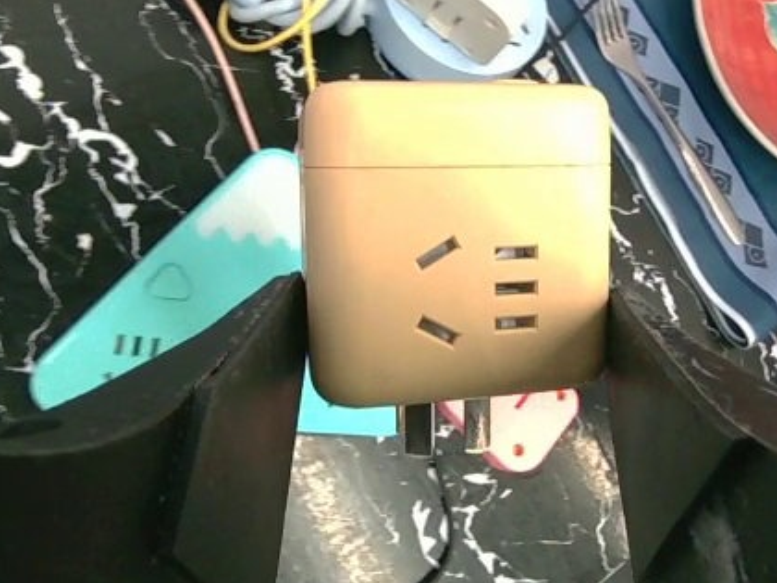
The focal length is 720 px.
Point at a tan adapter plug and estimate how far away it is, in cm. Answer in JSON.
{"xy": [457, 195], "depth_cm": 12.4}
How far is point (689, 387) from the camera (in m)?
0.097
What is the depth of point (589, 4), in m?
0.460
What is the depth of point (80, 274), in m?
0.306
